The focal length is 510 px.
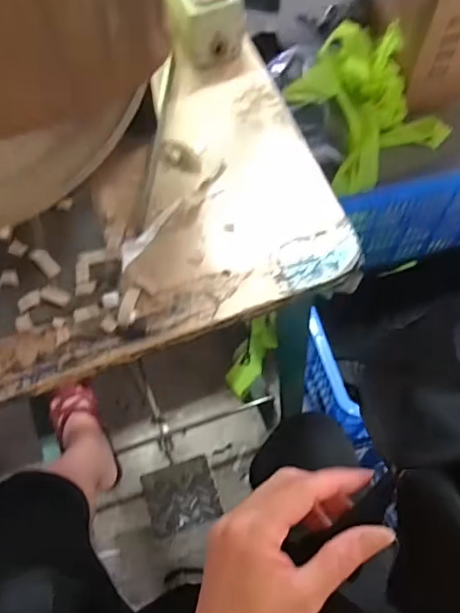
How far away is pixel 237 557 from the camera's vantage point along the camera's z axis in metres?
0.259

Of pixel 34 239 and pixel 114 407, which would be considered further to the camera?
pixel 114 407

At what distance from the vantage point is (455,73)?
43.76 inches

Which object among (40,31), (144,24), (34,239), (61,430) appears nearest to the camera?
(40,31)

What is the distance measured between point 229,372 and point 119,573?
46.8 centimetres

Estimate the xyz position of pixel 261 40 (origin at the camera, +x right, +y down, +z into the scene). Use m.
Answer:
(0.065, -0.549, 1.197)

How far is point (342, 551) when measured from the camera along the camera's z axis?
0.267 meters

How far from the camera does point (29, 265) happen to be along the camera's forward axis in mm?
421

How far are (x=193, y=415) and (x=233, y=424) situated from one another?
8.9 centimetres

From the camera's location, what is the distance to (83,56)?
220mm

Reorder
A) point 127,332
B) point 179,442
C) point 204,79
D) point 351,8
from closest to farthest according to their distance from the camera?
point 127,332 → point 204,79 → point 179,442 → point 351,8

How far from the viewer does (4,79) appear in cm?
20.9

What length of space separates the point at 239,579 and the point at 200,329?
7.69 inches

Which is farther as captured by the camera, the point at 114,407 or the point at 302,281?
the point at 114,407

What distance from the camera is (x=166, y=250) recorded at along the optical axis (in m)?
0.432

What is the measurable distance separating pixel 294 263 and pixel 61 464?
55.5 centimetres

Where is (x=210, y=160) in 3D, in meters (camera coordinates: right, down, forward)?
(-0.017, -0.122, 0.472)

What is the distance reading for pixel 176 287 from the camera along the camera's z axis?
416mm

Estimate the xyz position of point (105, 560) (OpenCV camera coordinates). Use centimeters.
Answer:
(-24.8, 50.3, 94.5)

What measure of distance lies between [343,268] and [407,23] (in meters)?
0.818

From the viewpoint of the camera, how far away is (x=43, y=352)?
391mm

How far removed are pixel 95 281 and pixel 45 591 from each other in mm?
254

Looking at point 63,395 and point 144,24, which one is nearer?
point 144,24
